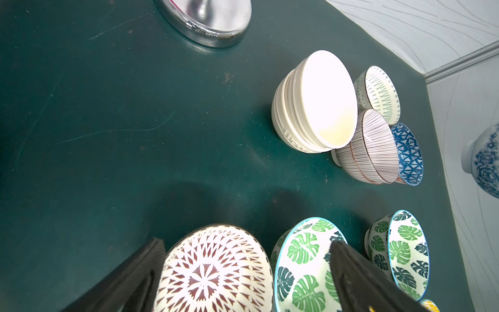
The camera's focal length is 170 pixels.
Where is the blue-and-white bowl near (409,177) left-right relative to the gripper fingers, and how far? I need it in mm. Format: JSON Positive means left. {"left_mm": -317}
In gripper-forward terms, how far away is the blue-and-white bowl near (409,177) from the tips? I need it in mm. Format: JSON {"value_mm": 220}
